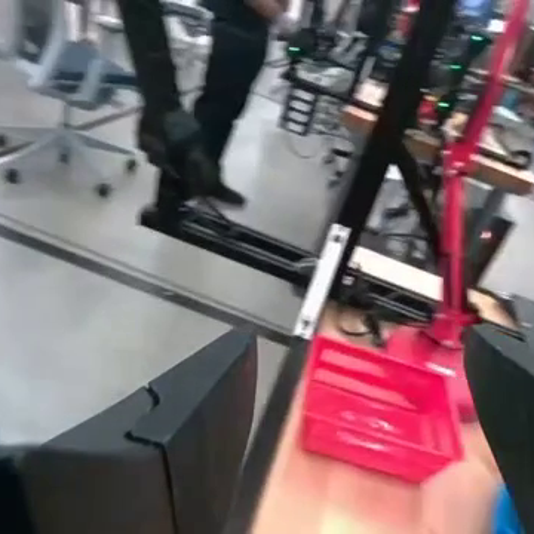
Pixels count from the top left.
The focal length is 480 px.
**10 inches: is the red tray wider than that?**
no

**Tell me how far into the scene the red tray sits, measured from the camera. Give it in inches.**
19.8

